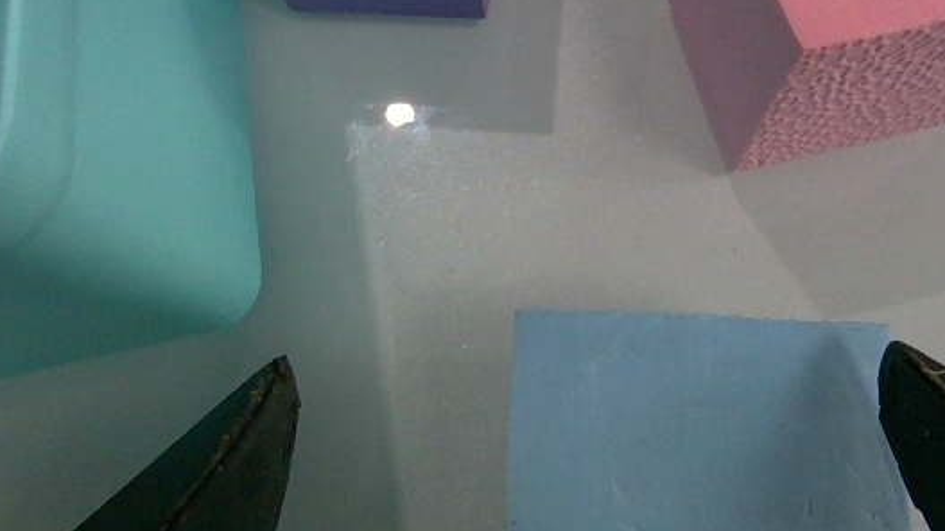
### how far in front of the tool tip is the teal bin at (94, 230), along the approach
1.2 centimetres.

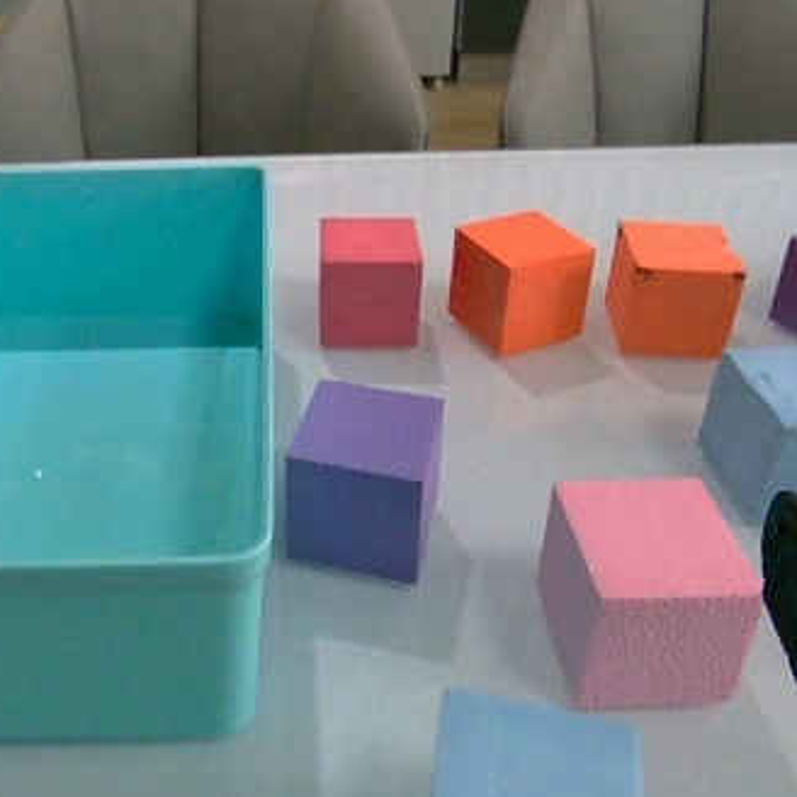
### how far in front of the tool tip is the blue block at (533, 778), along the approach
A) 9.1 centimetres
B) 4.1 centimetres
A

